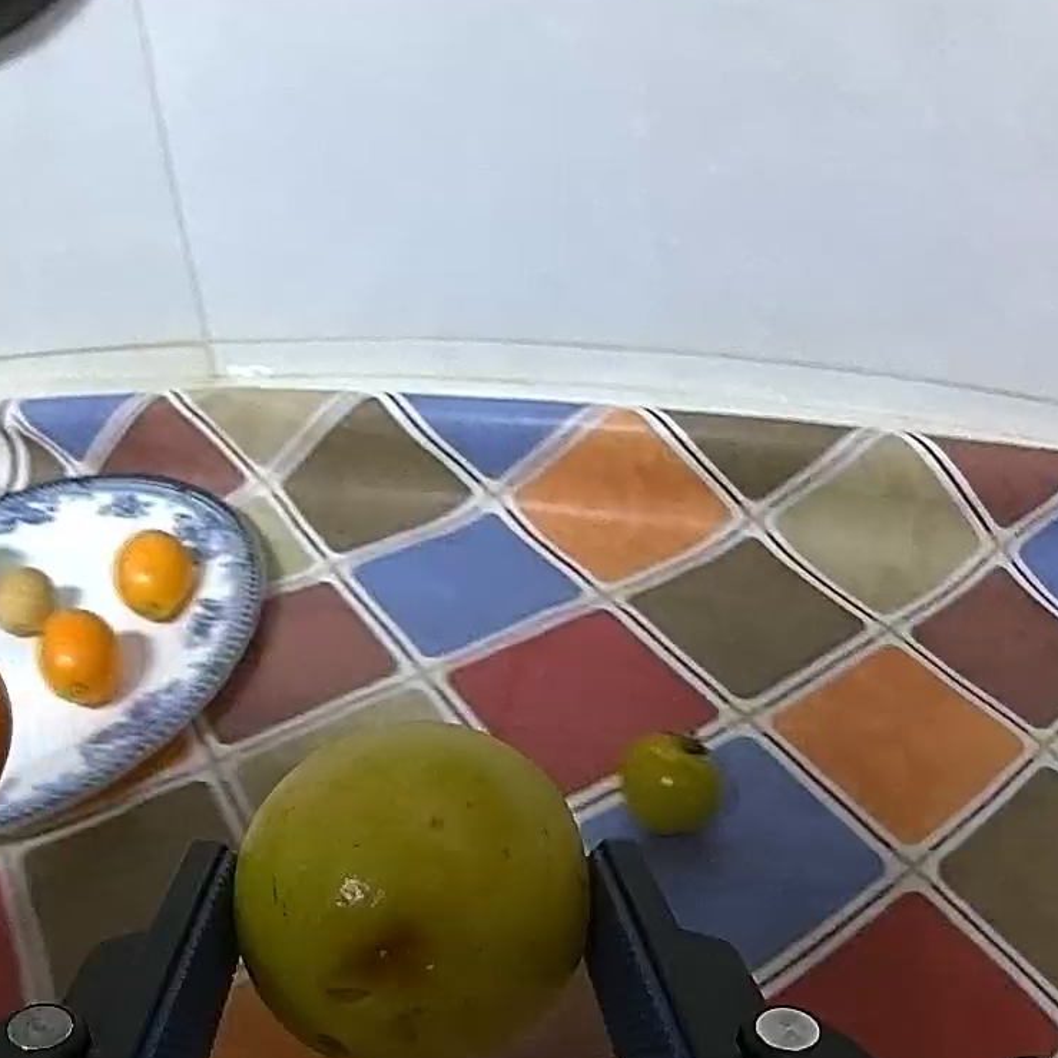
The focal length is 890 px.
the small green fruit at (672, 783) - width	2.8 centimeters
closer to viewer the small green fruit at (672, 783) vs the large yellow-green fruit at (410, 899)	the large yellow-green fruit
